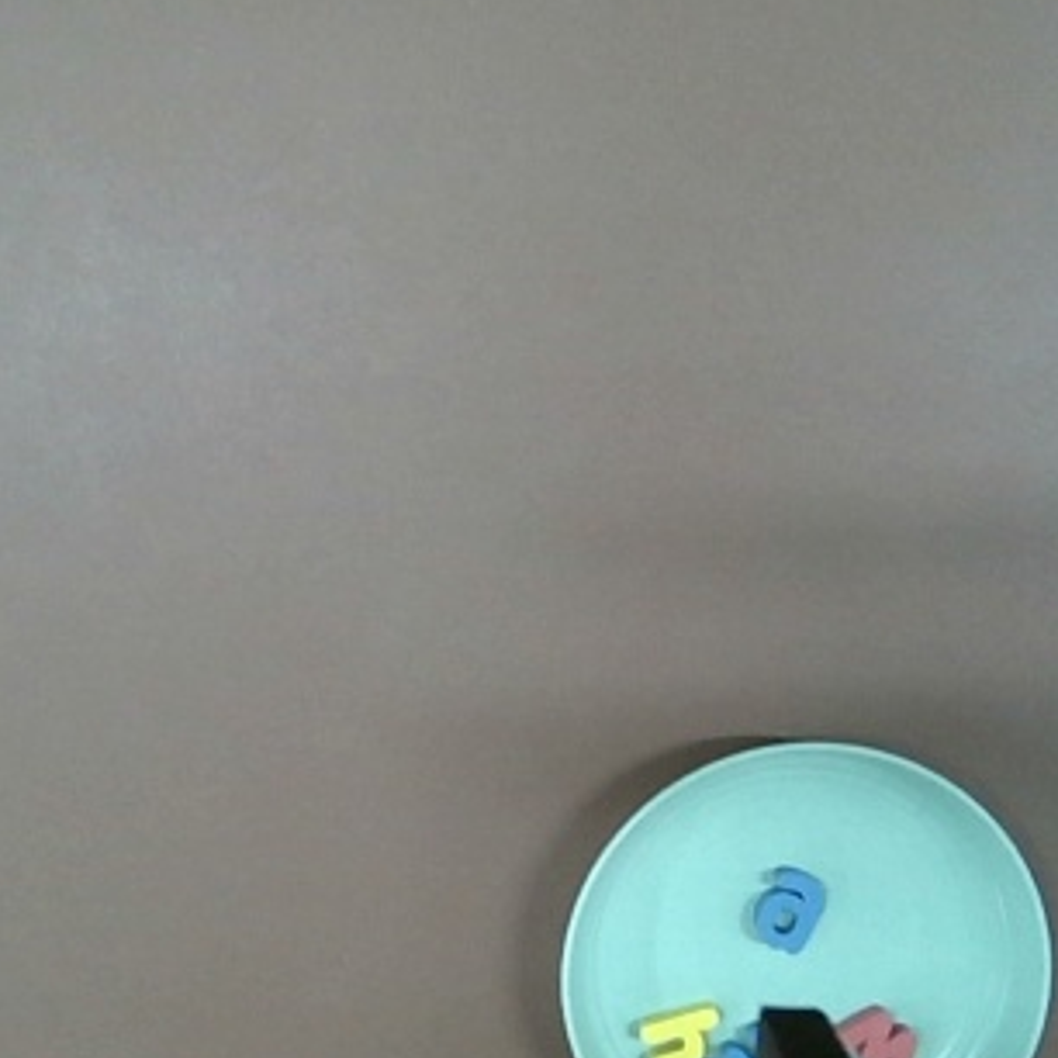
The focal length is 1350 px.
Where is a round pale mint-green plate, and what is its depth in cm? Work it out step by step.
Pixel: (931, 935)
Opposite edges: (566, 1006), (1045, 919)
Span in the image = sqrt((1045 - 566)**2 + (1006 - 919)**2) = 487 px
True span ~ 19.8 cm
Depth = focal length * true span / span in the image = 1350 * 19.8 / 487 = 54.9 cm
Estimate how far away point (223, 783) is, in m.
0.567
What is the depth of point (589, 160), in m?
0.538
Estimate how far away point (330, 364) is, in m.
0.548
